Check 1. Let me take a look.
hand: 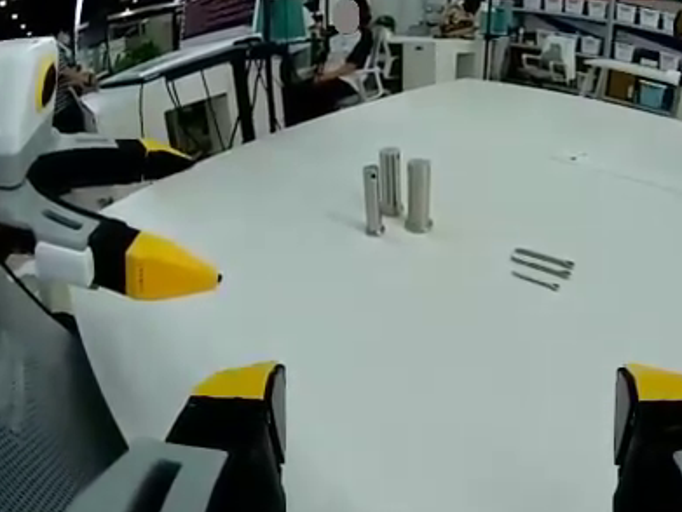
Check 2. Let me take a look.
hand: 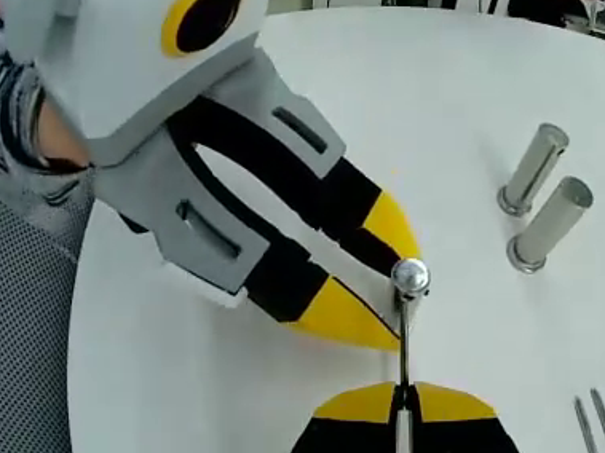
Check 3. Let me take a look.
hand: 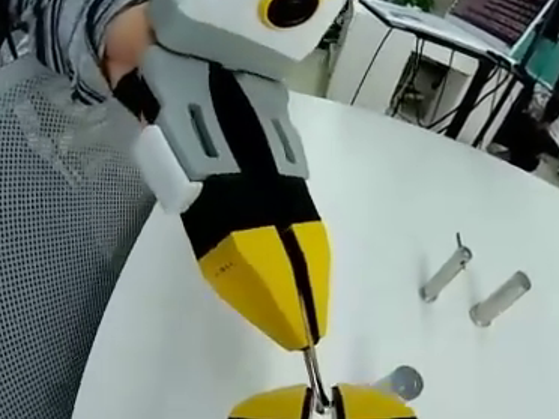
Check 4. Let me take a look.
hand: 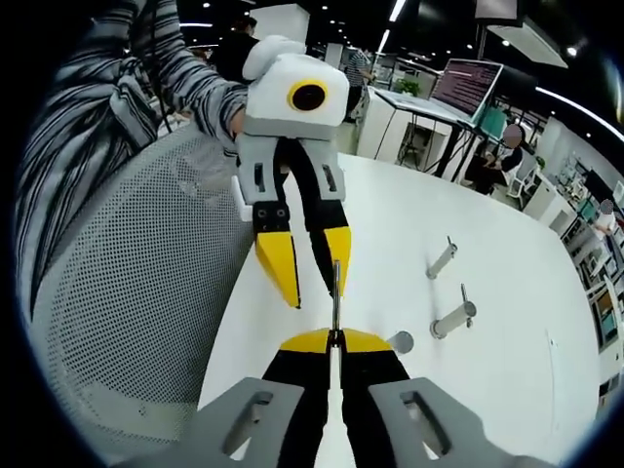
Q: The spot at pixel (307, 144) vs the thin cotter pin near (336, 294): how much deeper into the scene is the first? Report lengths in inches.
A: 1.2 inches
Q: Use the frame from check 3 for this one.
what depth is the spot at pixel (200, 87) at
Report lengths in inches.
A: 4.8 inches
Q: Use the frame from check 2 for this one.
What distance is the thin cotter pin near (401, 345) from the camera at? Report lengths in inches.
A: 4.8 inches
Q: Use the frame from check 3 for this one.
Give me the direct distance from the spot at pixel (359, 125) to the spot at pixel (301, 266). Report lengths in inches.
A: 14.6 inches
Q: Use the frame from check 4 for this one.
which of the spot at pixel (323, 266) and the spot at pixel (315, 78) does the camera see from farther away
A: the spot at pixel (323, 266)
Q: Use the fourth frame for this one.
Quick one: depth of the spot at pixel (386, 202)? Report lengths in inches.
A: 14.5 inches
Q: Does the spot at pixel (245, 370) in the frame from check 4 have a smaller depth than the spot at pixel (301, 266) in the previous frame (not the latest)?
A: no
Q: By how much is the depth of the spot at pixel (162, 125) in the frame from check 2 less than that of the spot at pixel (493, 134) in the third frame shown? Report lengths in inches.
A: 65.2 inches
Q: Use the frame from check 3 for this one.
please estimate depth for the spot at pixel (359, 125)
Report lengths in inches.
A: 17.4 inches
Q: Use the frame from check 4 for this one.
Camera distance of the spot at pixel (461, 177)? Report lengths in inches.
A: 70.6 inches
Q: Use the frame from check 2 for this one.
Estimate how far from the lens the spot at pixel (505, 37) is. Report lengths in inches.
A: 13.0 inches
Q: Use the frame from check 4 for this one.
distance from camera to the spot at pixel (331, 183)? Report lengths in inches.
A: 6.1 inches
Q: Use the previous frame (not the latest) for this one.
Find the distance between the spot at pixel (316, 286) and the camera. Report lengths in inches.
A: 4.6 inches
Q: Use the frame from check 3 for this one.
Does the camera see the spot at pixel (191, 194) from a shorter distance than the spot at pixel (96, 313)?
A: yes
